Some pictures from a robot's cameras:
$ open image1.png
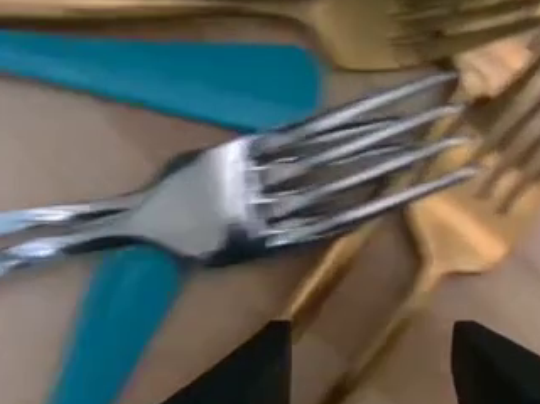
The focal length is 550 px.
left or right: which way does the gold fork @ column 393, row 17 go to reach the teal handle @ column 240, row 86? left
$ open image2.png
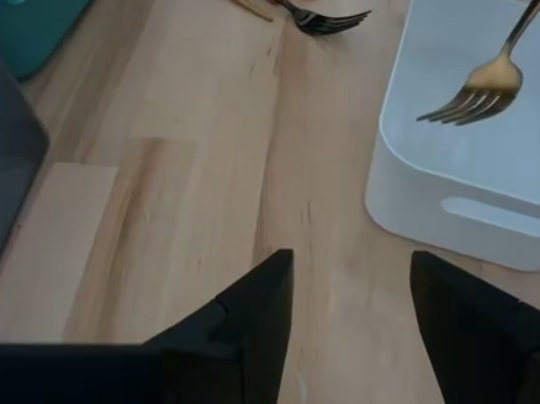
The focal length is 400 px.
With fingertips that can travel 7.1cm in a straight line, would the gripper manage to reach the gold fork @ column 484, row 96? no
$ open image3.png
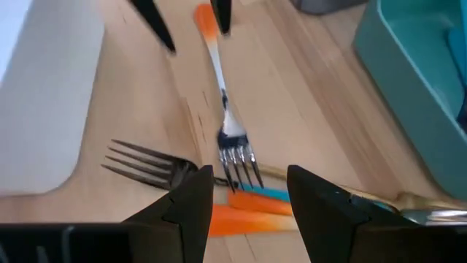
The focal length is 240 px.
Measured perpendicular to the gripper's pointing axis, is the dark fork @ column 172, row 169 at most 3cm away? no
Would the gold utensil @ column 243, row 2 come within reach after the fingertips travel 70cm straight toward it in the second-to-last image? yes
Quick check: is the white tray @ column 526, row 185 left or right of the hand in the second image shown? right
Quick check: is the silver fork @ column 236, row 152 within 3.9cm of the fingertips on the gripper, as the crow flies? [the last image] no
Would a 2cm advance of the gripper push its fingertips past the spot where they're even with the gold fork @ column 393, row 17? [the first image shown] no
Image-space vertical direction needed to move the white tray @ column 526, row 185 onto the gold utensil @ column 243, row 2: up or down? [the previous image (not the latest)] up
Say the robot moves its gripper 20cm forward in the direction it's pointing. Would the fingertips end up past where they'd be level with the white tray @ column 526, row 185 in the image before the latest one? yes
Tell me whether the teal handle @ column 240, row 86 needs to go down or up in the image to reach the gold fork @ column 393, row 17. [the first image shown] up
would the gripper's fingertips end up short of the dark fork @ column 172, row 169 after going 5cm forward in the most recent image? yes
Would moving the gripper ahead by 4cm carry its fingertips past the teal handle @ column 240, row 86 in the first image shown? yes
